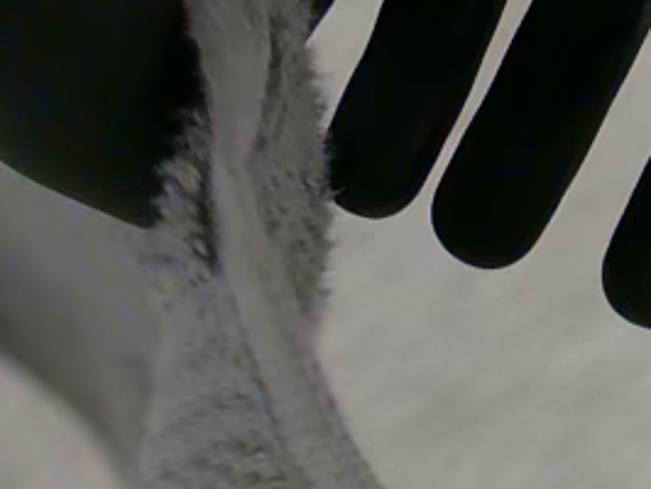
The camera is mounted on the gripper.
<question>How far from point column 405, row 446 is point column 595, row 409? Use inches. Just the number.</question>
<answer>4.3</answer>
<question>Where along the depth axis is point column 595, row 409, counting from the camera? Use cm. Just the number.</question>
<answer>52.6</answer>
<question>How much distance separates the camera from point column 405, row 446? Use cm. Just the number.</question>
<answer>53.8</answer>
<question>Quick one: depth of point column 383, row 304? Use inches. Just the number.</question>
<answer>21.3</answer>
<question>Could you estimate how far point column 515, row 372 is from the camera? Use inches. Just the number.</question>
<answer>21.0</answer>
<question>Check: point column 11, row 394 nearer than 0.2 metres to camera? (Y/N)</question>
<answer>N.</answer>
